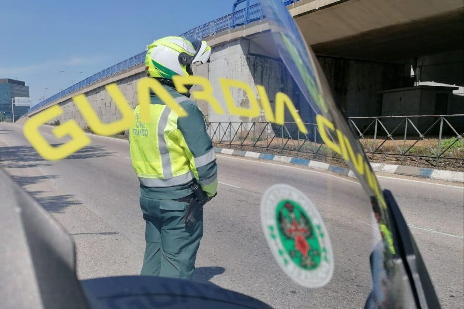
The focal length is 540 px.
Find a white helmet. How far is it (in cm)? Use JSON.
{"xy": [174, 56], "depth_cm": 273.0}
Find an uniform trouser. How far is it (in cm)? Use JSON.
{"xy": [169, 238], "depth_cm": 320.4}
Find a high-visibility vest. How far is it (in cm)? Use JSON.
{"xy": [160, 148], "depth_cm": 296.1}
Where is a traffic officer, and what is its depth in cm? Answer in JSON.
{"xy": [171, 160], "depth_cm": 303.8}
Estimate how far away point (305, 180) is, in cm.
266.3
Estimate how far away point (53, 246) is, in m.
1.967
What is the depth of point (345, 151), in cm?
270.3
